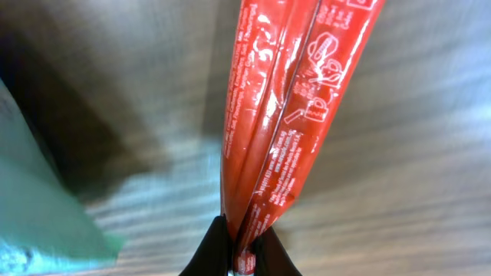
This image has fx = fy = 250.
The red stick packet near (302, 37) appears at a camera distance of 6cm.
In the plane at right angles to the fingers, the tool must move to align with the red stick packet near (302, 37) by 1cm right and 7cm up.
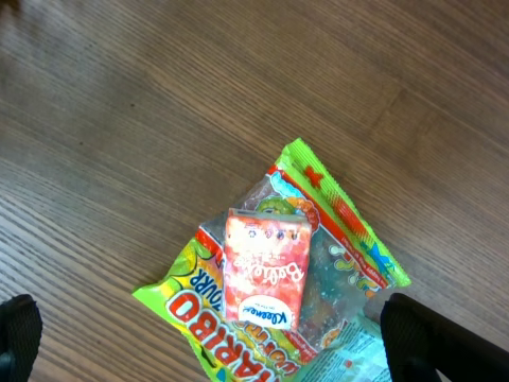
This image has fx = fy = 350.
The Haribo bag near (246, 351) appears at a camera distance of 25cm.
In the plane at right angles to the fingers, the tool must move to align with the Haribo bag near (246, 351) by 2cm right and 14cm down.
